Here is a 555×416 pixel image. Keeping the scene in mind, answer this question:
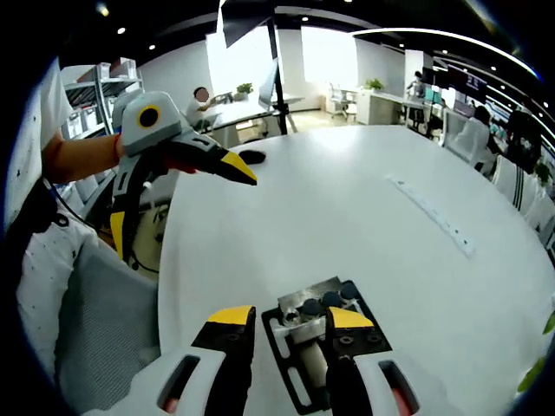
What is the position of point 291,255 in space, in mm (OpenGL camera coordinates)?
(8, -56, -293)

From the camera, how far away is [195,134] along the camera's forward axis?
0.649ft

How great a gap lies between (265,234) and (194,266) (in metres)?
0.143

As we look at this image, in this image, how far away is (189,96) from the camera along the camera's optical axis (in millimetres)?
2876

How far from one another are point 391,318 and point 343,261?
0.388ft

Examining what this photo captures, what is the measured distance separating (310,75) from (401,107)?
2.302 m

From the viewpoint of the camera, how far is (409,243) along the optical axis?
281mm

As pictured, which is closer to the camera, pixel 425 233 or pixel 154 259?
pixel 425 233

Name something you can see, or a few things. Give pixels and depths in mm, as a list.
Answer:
- vials (330, 299): 173 mm

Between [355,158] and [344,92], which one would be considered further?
[344,92]

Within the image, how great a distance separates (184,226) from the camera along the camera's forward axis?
1.202 ft

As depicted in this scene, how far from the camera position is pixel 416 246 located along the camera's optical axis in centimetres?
27.4

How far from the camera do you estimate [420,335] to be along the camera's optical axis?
0.545 ft

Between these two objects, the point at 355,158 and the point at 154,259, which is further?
the point at 154,259

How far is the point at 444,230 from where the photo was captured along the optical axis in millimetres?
289

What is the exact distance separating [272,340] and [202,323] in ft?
0.347

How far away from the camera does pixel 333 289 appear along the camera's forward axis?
0.653ft

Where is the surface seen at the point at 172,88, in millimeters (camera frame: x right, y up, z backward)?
(-2455, 2836, -2598)
